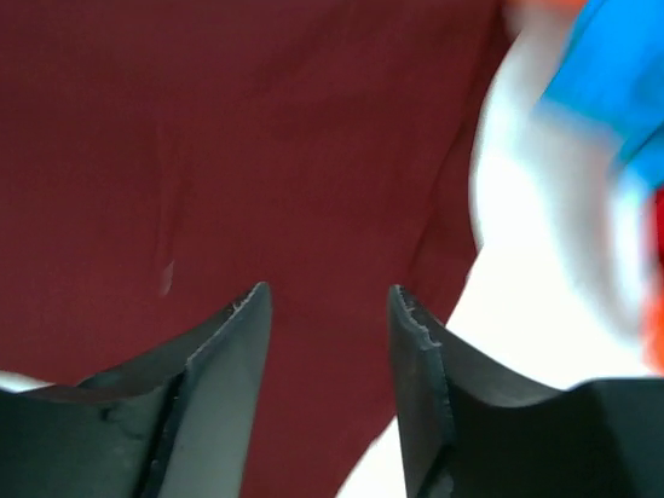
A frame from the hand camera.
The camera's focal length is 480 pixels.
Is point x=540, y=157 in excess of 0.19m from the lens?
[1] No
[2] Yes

2

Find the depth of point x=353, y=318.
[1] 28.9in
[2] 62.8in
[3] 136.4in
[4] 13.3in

4

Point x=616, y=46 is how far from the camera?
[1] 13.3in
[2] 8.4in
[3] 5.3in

2

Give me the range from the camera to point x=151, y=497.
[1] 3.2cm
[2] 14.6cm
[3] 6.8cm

3

